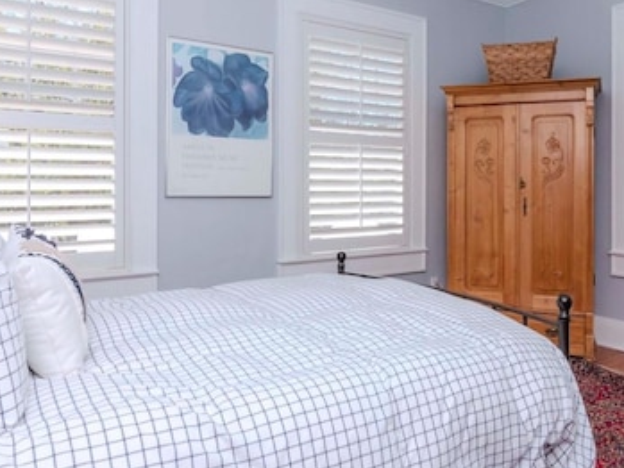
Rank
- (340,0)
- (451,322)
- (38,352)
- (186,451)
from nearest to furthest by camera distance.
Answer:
(186,451), (38,352), (451,322), (340,0)

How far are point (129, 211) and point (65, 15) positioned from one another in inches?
42.0

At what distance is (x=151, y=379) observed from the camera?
4.87 feet

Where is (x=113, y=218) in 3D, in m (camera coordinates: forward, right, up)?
(3.31, -1.05, 0.10)

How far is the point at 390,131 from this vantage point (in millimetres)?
4151

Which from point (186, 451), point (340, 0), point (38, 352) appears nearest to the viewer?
point (186, 451)

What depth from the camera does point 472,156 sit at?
4.01 m

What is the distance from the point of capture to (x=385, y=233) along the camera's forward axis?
13.7ft

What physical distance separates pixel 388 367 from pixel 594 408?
1.98m

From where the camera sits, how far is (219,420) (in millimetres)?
1307

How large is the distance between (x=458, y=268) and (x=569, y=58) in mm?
1859

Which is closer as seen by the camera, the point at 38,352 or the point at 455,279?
the point at 38,352

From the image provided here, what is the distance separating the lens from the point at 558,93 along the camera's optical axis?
3.63 m

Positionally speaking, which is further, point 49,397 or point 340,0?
point 340,0

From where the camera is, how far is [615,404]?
116 inches

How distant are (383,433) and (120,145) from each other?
8.02 ft

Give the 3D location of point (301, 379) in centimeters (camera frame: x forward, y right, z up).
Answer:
(143, -2, -35)

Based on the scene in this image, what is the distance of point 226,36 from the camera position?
3519mm

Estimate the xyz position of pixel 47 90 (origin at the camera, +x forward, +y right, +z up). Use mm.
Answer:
(3105, -1316, 743)

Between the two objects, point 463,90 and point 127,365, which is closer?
point 127,365

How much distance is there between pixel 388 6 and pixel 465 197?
59.7 inches

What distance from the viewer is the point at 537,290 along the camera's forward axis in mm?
3787

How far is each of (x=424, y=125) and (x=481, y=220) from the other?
865 millimetres
